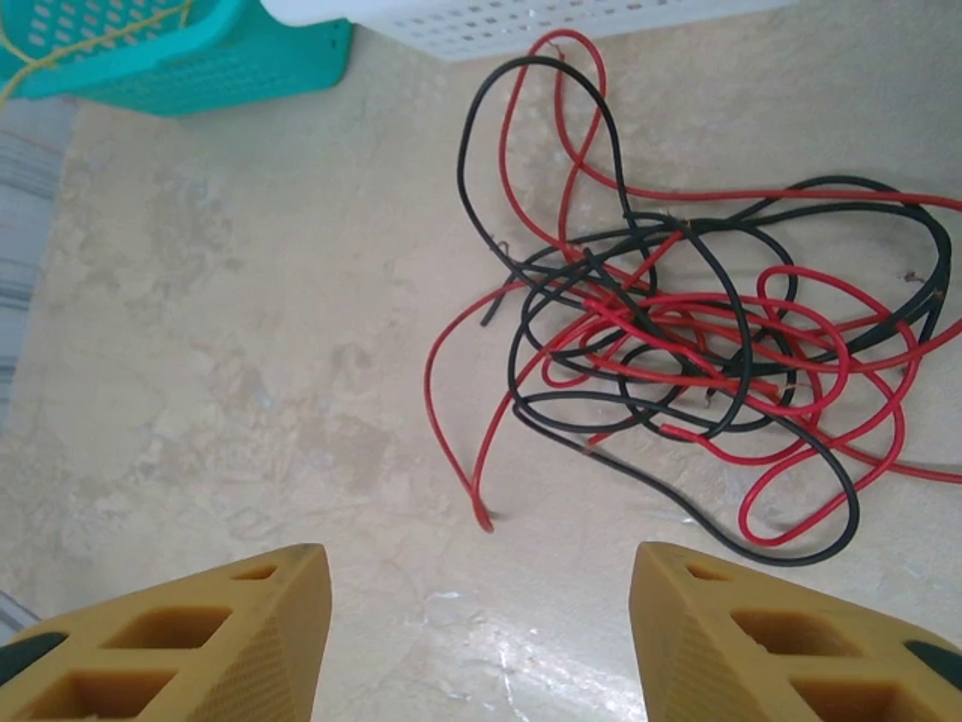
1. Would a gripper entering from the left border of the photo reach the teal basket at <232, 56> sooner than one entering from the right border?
Yes.
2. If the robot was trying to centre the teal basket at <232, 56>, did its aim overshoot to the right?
Yes.
